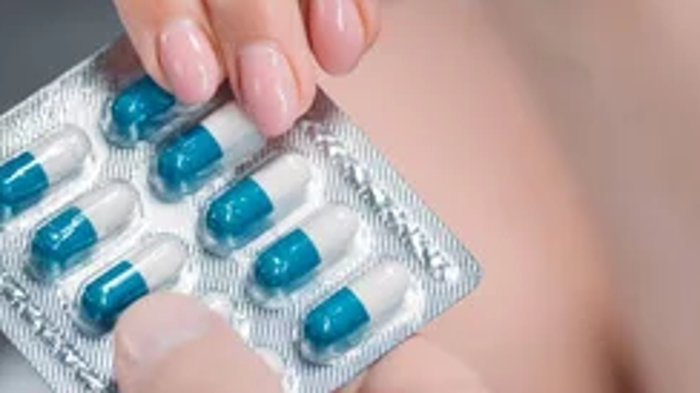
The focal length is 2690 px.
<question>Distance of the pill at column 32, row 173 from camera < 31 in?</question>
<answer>Yes</answer>
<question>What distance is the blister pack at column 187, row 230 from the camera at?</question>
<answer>Around 16.4 in</answer>
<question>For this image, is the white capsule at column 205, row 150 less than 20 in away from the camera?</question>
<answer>Yes</answer>
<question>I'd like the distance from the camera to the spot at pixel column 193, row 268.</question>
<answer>Around 16.4 in</answer>
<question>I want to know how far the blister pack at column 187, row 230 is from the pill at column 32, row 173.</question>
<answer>Around 1.0 in</answer>
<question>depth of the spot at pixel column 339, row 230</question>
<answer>Around 16.4 in</answer>
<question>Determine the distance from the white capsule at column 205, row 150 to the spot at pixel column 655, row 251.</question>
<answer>Around 6.0 in</answer>
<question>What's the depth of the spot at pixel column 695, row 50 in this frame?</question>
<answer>Around 20.6 in</answer>
